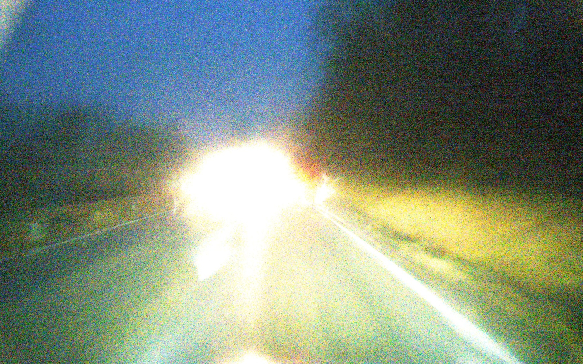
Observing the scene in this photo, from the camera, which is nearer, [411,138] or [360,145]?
[411,138]

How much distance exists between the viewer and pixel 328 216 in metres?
20.8

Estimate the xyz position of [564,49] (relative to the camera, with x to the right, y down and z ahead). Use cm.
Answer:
(693, -319, 1266)

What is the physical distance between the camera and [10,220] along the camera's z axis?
34.4ft

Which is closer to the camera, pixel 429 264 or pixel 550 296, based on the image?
pixel 550 296

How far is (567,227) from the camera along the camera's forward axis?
330 inches

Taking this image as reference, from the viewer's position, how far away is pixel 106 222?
16.9 m

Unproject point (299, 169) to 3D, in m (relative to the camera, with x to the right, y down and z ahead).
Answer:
(0.18, -0.48, 25.33)

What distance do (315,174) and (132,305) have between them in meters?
19.5

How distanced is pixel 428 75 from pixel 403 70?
15.6 feet

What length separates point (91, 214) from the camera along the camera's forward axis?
1820 centimetres

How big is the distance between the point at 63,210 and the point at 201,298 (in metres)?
8.32

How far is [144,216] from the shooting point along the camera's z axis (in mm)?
19331

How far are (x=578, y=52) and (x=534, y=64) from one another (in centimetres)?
124

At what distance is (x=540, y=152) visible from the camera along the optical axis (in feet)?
45.5

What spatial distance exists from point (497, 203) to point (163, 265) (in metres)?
7.98

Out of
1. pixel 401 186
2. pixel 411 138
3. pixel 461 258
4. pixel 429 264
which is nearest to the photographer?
pixel 429 264

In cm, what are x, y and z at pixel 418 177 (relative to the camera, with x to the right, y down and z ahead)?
(564, -5, 2263)

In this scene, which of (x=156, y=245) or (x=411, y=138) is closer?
(x=156, y=245)

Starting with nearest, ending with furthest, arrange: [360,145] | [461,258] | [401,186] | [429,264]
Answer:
[429,264] < [461,258] < [401,186] < [360,145]

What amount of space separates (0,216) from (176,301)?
19.1 feet

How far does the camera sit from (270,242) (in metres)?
11.6

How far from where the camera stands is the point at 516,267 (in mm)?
7739
